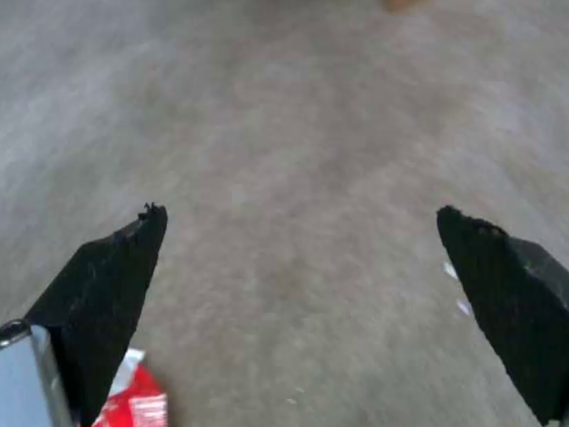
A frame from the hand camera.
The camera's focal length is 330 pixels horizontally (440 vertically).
Is the surface at (202, 40) at a shallower depth than the surface at (338, 313)? (yes/no) Answer: No.
ok so the surface at (298, 317) and the surface at (276, 193), which one is further away from the camera in this shot Answer: The surface at (276, 193) is deeper.
Which is nearer to us in this shot, the surface at (323, 260) or the surface at (523, 46)? Answer: The surface at (323, 260) is closest.
Estimate the distance between the camera and the surface at (541, 387). I need it in cm. Answer: Approximately 8.1 centimeters.
